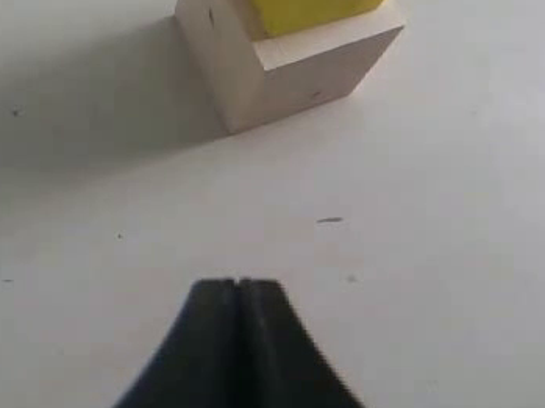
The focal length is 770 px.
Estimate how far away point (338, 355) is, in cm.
37.6
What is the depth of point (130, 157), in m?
0.40
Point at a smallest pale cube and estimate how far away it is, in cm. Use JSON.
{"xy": [264, 80], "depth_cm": 35.4}
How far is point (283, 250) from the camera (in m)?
0.39
